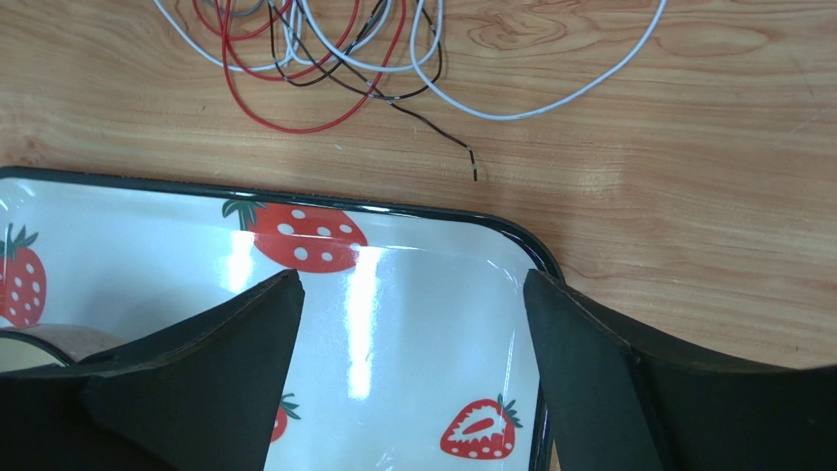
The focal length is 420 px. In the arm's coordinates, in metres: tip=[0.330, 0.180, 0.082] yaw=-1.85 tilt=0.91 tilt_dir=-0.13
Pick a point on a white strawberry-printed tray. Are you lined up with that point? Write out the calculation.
White strawberry-printed tray: at (132, 252)
Where the gripper would land if it went straight down: (436, 270)
Gap right in the image ≈ -0.180 m
Gap up in the image ≈ 0.008 m
Image right, in the arm's axes = (cos(yaw), sin(yaw)) = (cos(-1.85), sin(-1.85)) = (-0.276, -0.961)
Image up, in the arm's axes = (-sin(yaw), cos(yaw)) = (0.961, -0.276)
Move = gap right × image right + gap up × image up = -0.180 × (-0.276, -0.961) + 0.008 × (0.961, -0.276) = (0.057, 0.171) m
New position = tip + move = (0.330, 0.180) + (0.057, 0.171) = (0.387, 0.351) m
Distance to move = √(0.057² + 0.171²) = 0.180 m
Lined up (within 0.02 m)? 0.180 ≥ 0.02, so no
